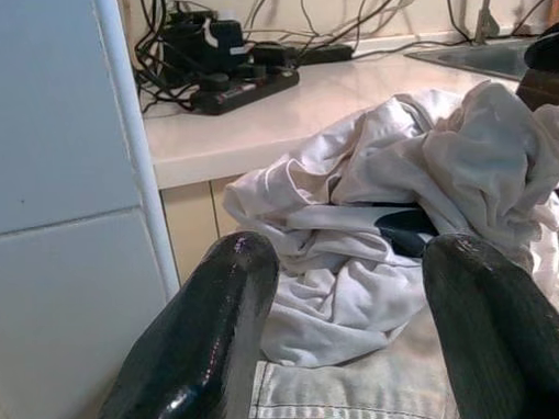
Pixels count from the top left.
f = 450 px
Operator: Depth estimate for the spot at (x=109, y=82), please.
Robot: 247 millimeters.
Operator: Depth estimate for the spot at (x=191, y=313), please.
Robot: 67 millimeters.
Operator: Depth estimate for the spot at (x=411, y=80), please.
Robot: 805 millimeters.
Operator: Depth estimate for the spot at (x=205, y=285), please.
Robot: 74 millimeters.
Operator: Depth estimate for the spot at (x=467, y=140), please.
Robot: 285 millimeters.
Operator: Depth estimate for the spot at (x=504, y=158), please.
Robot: 281 millimeters.
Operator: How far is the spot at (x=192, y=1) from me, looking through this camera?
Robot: 887 millimeters.
